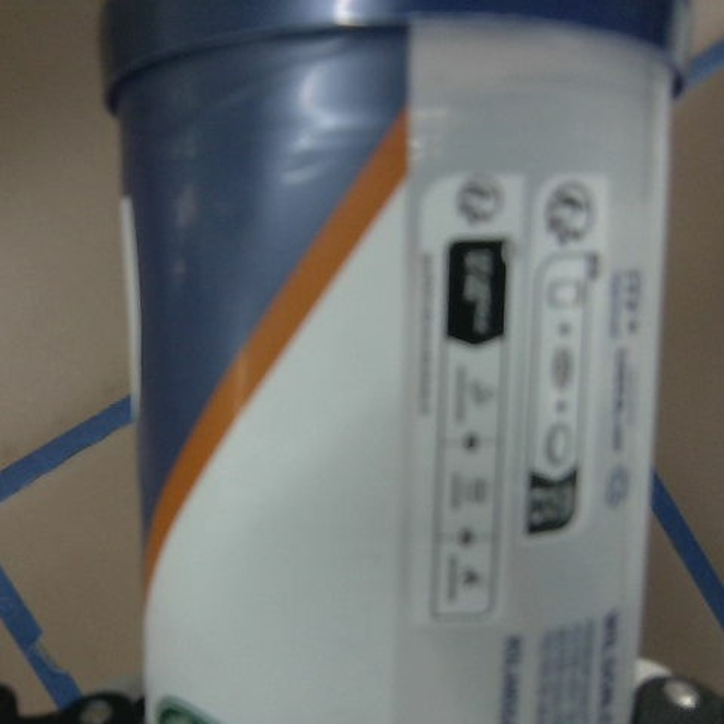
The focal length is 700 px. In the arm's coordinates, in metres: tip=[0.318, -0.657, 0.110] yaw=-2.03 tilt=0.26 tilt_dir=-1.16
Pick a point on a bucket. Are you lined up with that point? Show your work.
Bucket: pixel (395, 202)
Spot straight below the gripper: (303, 544)
Gap right in the image ~ -0.018 m (measured parallel to the ground, though from here the point appears right of the landing spot)
Gap up in the image ~ 0.065 m
Image right, in the arm's axes = (cos(yaw), sin(yaw)) = (cos(-2.03), sin(-2.03)) = (-0.443, -0.896)
Image up, in the arm's axes = (-sin(yaw), cos(yaw)) = (0.896, -0.443)
Move = gap right * image right + gap up * image up = -0.018 * (-0.443, -0.896) + 0.065 * (0.896, -0.443) = (0.066, -0.013) m
Target = tip + move = (0.318, -0.657) + (0.066, -0.013) = (0.384, -0.670) m
Distance to move = sqrt(0.066**2 + (-0.013)**2) = 0.067 m
Lined up (within 0.02 m)? 0.067 >= 0.02, so no
